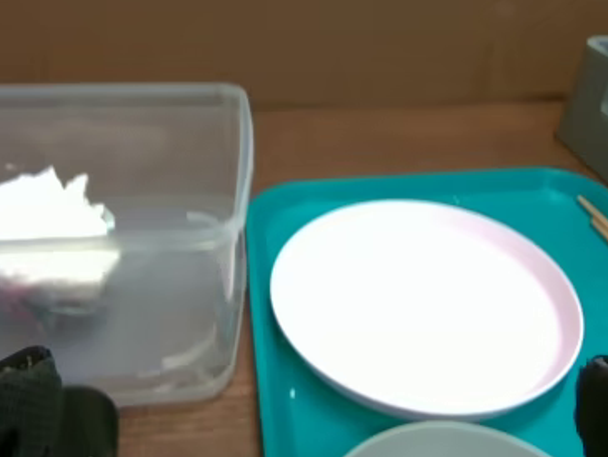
### how far is the pale plate seen at [428, 311] in front of gripper along the direction its pointing
Use metres. Answer in JSON.
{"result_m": 0.198}

### On which side, left or right, of the fingers is the pale plate seen at [428, 311]? Answer in JSON.
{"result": "right"}

### Please tell me if, in the camera image, the end effector must shift up or down to be aimed at the teal tray seen at [317, 424]. Answer in JSON.
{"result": "down"}

### What advance is still needed to bring the fingertips level with the teal tray seen at [317, 424]? Use metres. Answer in JSON.
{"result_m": 0.120}

